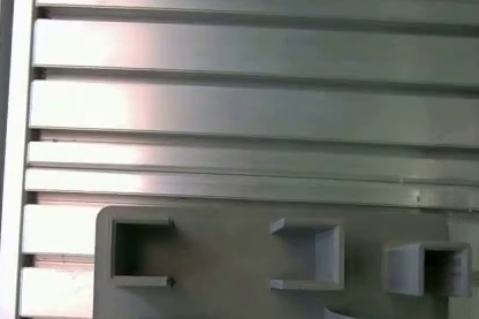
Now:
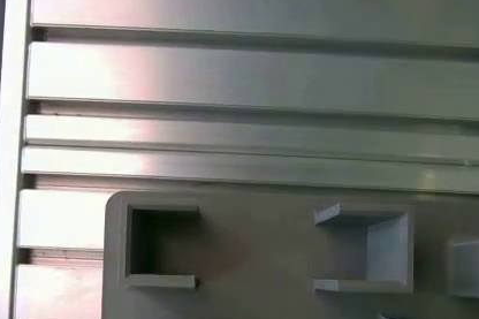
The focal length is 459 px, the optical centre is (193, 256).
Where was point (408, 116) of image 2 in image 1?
[351, 142]
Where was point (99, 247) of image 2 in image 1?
[91, 252]
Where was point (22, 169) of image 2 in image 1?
[26, 188]
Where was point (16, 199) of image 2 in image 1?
[21, 213]
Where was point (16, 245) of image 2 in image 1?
[21, 252]
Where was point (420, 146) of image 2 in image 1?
[361, 167]
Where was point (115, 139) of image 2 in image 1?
[104, 162]
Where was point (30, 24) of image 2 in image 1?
[32, 65]
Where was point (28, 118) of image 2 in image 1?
[30, 144]
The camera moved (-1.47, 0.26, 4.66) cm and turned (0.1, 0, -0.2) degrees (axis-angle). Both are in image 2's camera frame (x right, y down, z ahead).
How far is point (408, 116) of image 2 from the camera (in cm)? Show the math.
Match in image 1: (351, 142)
Lens distortion: small
With the camera's turn undone = (351, 142) rotated by (-0.1, 0, 0.2) degrees = (351, 143)
Parallax in x = 351 − 408 = -57 px
Pixels from centre = 351 − 193 = 158 px
Depth = (focal length × move right − pixels from centre × move ahead) ÷ parallax = (459 × (-1.47) − 158 × 4.66) ÷ (-57) = (-674.73 − 736.28) ÷ (-57) = -1411.01 ÷ (-57) = 24.8 cm
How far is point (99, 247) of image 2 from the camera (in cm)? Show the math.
Match in image 1: (91, 252)
Lens distortion: small
With the camera's turn undone = (91, 252) rotated by (-0.1, 0, 0.2) degrees = (91, 252)
Parallax in x = 91 − 99 = -8 px, too small to triangulate
Estimated depth ≈ 24.2 cm
